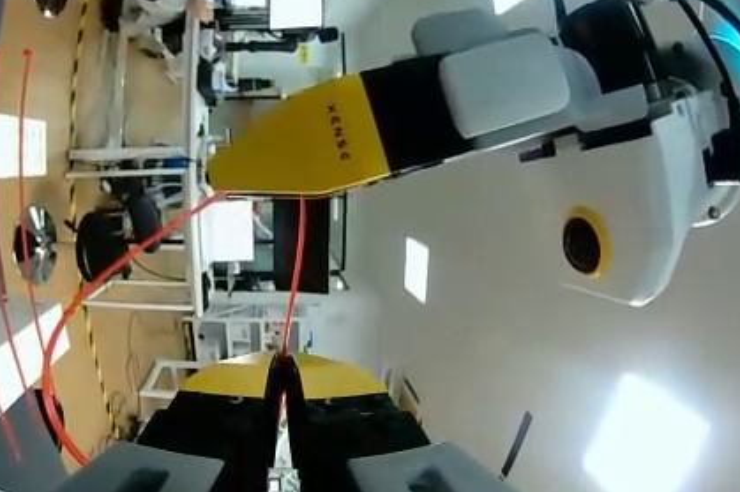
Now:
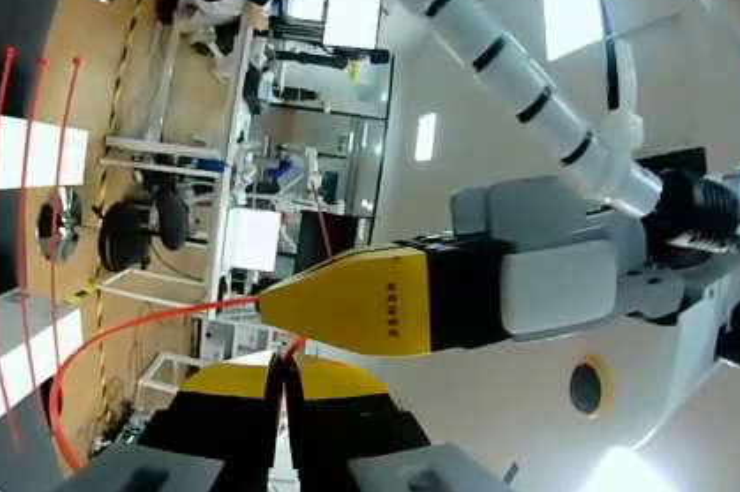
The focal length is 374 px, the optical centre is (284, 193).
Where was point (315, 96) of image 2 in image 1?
[270, 84]
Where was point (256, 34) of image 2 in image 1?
[203, 26]
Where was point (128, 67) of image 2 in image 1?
[81, 80]
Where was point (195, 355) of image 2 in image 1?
[191, 358]
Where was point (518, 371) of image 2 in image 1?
[513, 321]
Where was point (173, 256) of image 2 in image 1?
[153, 260]
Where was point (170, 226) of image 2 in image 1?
[143, 226]
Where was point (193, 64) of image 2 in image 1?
[145, 68]
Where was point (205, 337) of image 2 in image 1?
[198, 339]
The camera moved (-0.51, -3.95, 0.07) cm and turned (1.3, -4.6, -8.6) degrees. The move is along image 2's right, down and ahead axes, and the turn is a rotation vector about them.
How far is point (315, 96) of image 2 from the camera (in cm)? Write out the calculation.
Same point in image 1: (270, 84)
Lens distortion: small
With the camera's turn undone = (270, 84) rotated by (-1.3, 4.6, 8.6) degrees = (316, 94)
Shift in y = 94 − 96 = -2 px, too small to triangulate
Estimated depth ≈ 518.6 cm
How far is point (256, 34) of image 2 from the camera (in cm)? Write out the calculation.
Same point in image 1: (203, 26)
Lens distortion: too large to triangulate
Estimated depth ≈ 185.5 cm
